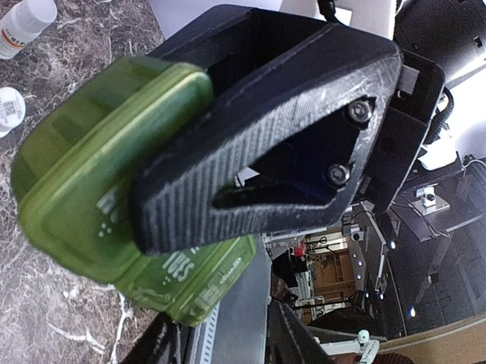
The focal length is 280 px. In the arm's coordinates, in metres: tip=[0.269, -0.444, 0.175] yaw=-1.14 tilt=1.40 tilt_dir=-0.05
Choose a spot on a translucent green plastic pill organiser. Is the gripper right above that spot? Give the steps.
Translucent green plastic pill organiser: at (74, 167)
Where the gripper would land: (9, 302)
Gap right in the image ≈ -0.082 m (as if seen from straight overhead; perspective puts the point's pixel right of the landing spot)
Gap up in the image ≈ 0.009 m
Image right, in the arm's axes = (cos(yaw), sin(yaw)) = (cos(-1.14), sin(-1.14)) = (0.418, -0.909)
Image up, in the arm's axes = (-sin(yaw), cos(yaw)) = (0.909, 0.418)
Move = gap right · image right + gap up · image up = -0.082 · (0.418, -0.909) + 0.009 · (0.909, 0.418) = (-0.026, 0.078) m
Target = tip + move = (0.269, -0.444) + (-0.026, 0.078) = (0.243, -0.366) m
Length of the move = √((-0.026)² + 0.078²) = 0.082 m
Lined up (within 0.02 m)? 0.082 ≥ 0.02, so no
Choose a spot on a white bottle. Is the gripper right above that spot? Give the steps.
White bottle: at (32, 14)
Where the gripper would land: (9, 302)
Gap right in the image ≈ -0.104 m (as if seen from straight overhead; perspective puts the point's pixel right of the landing spot)
Gap up in the image ≈ 0.158 m
Image right, in the arm's axes = (cos(yaw), sin(yaw)) = (cos(-1.14), sin(-1.14)) = (0.418, -0.909)
Image up, in the arm's axes = (-sin(yaw), cos(yaw)) = (0.909, 0.418)
Move = gap right · image right + gap up · image up = -0.104 · (0.418, -0.909) + 0.158 · (0.909, 0.418) = (0.100, 0.161) m
Target = tip + move = (0.269, -0.444) + (0.100, 0.161) = (0.369, -0.283) m
Length of the move = √(0.100² + 0.161²) = 0.190 m
Lined up (within 0.02 m)? 0.190 ≥ 0.02, so no
